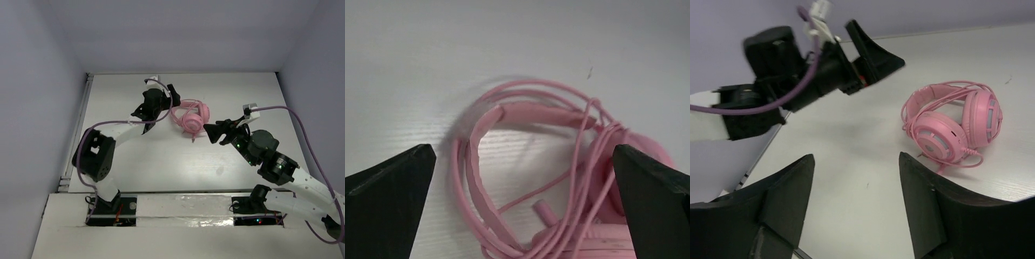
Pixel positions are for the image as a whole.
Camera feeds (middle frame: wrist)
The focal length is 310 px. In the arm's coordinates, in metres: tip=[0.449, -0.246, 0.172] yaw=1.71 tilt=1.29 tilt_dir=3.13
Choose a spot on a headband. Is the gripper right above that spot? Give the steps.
Headband: at (477, 175)
Spot straight below the gripper: (448, 188)
Offset right in the image ≈ 0.013 m
Offset up in the image ≈ 0.006 m
Image right, in the arm's axes = (cos(yaw), sin(yaw)) = (cos(1.71), sin(1.71)) = (-0.139, 0.990)
Image up, in the arm's axes = (-sin(yaw), cos(yaw)) = (-0.990, -0.139)
Move = offset right × image right + offset up × image up = 0.013 × (-0.139, 0.990) + 0.006 × (-0.990, -0.139) = (-0.008, 0.012) m
Goal = tip + move = (0.449, -0.246) + (-0.008, 0.012) = (0.441, -0.234) m
Length of the move = √((-0.008)² + 0.012²) = 0.014 m
Lined up (within 0.02 m)? 0.014 < 0.02, so yes
